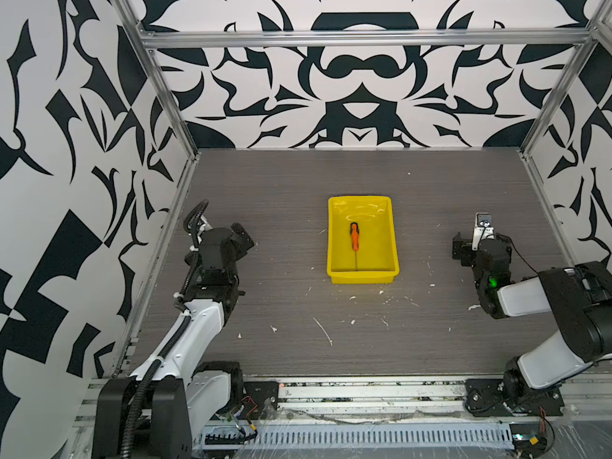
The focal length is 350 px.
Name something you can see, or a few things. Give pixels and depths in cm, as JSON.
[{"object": "orange black screwdriver", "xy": [354, 228], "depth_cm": 100.1}, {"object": "white slotted cable duct", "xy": [263, 436], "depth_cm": 71.5}, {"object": "yellow plastic bin", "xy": [376, 263], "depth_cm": 96.7}, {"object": "aluminium top crossbar", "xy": [235, 38], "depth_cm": 95.5}]
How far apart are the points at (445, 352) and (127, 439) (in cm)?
65.7
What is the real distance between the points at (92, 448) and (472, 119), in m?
1.188
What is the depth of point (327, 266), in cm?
87.7
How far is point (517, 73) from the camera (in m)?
1.060
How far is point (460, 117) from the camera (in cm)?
119.3
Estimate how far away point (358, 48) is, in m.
0.995
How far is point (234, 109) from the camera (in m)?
1.150
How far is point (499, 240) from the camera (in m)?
0.769
